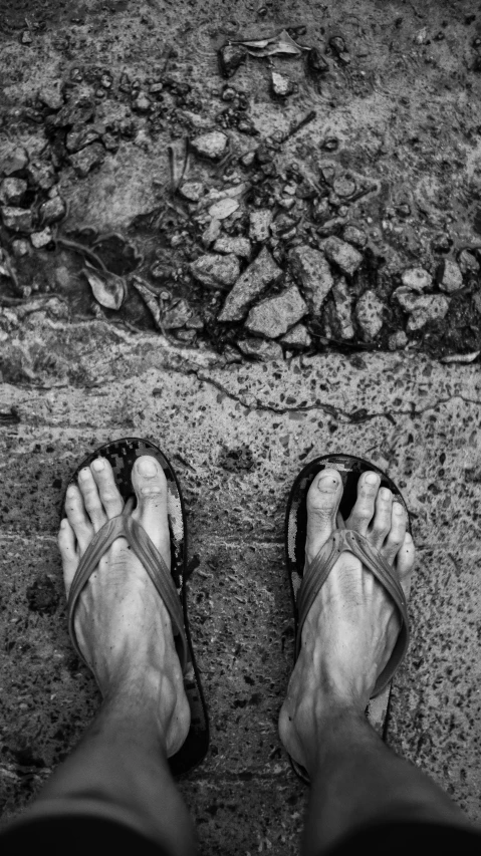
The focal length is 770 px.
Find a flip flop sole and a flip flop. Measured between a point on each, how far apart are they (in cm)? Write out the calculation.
Flip flop sole: pixel (178, 572), depth ≈ 63.8 cm
Flip flop: pixel (157, 575), depth ≈ 62.2 cm
Difference in the image plane ≈ 1.6 cm
Depth difference = 63.8 − 62.2 = 1.6 cm
Total distance = √(difference in the image plane² + depth difference²) = √(1.6² + 1.6²) = 2.3 cm
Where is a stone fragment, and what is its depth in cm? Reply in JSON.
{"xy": [250, 286], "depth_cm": 60.5}
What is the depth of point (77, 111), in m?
0.620
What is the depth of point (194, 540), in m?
0.633
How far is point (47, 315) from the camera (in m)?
0.617
